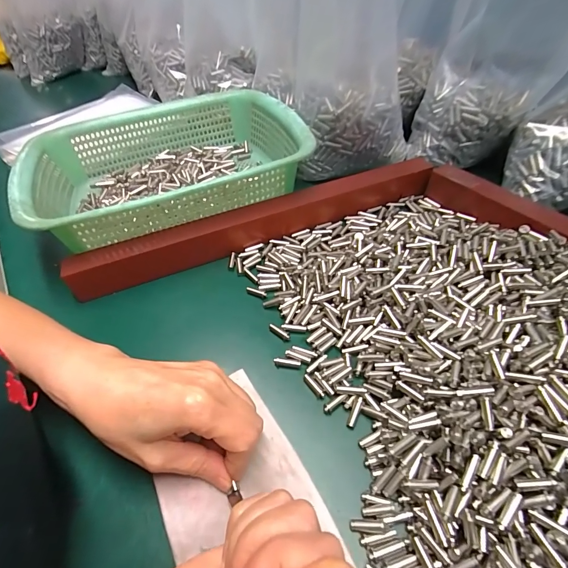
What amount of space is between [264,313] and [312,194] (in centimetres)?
13.7

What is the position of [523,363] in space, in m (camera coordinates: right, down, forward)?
(0.153, 0.051, 0.219)

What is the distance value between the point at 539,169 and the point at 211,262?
34.3 cm

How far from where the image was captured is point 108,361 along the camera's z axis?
0.686 ft

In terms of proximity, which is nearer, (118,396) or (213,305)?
(118,396)

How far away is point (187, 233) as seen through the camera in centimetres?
32.1

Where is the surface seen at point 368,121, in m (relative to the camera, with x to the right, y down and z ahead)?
(0.092, -0.177, 0.369)

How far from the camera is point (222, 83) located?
1.580 ft

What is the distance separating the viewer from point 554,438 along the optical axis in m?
0.191

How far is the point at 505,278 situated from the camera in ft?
0.965

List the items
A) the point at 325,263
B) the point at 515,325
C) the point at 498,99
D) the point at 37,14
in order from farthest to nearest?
the point at 37,14
the point at 498,99
the point at 325,263
the point at 515,325

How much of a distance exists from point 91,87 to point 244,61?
48.7 centimetres

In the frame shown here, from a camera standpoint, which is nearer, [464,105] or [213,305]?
[213,305]

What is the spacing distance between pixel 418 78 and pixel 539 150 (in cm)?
18.1

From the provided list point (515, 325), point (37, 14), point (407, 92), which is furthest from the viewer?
point (37, 14)

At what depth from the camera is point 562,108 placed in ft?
1.180

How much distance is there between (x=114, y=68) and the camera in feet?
2.378

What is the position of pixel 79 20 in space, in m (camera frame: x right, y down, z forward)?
(-0.428, -0.550, 0.690)

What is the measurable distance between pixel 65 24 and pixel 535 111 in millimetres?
857

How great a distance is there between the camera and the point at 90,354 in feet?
0.697

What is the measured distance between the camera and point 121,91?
604 mm

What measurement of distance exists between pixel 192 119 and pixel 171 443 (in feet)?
1.347

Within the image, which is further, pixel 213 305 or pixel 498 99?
pixel 498 99
